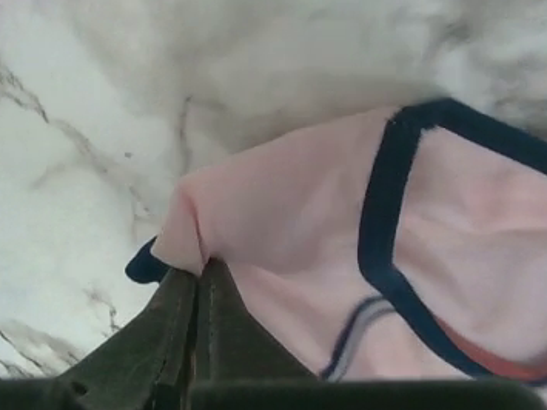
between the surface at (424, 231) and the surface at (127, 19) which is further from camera surface at (424, 231)
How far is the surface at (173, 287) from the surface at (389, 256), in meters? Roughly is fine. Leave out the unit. 0.08
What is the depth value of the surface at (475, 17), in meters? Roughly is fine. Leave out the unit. 0.14
